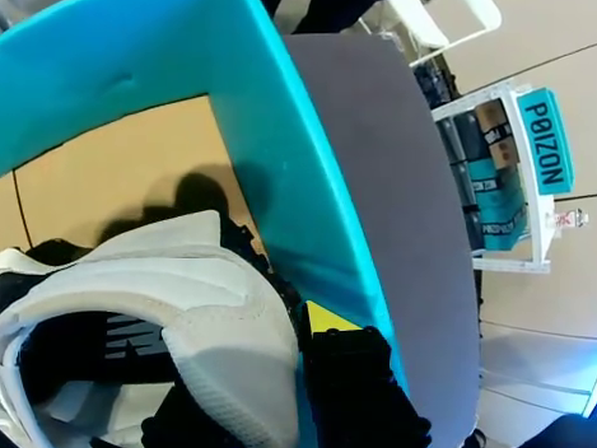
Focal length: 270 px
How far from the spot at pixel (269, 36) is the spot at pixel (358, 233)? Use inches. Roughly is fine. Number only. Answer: 4
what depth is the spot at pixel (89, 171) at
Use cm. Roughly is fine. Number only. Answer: 18
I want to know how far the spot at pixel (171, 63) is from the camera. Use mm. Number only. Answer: 153
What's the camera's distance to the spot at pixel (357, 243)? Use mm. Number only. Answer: 119
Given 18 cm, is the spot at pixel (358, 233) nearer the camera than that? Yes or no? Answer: yes
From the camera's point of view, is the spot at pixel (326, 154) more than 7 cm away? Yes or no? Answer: yes
